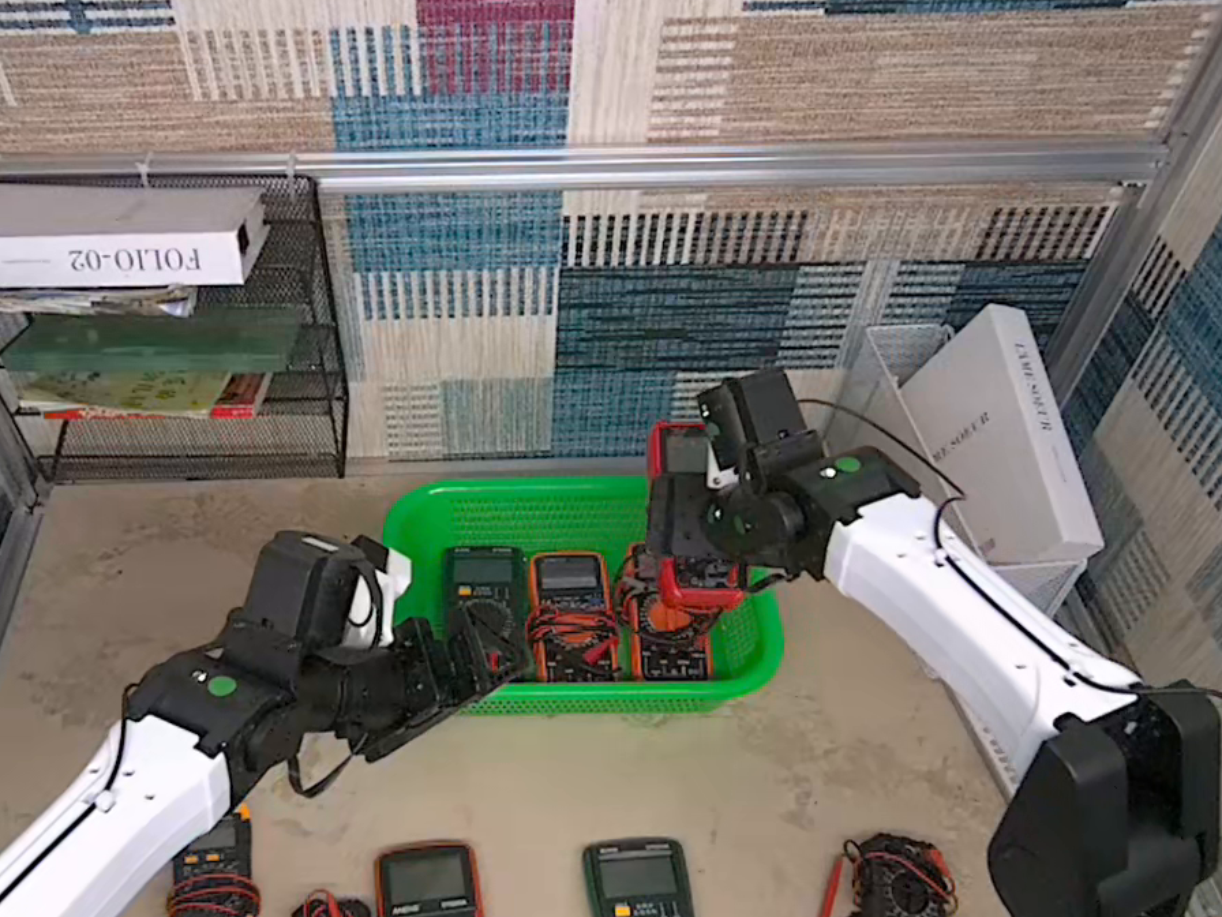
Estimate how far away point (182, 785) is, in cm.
52.2
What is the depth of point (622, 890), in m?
0.887
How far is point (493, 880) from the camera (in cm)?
91.3
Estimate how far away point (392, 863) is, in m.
0.891
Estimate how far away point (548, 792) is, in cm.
97.5
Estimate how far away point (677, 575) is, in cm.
87.3
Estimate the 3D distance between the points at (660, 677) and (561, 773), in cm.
13.6
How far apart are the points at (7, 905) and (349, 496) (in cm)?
79.0
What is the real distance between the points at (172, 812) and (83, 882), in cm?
5.8
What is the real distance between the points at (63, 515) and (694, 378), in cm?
75.0
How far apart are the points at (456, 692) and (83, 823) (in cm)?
26.6
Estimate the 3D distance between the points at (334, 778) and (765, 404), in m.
0.383
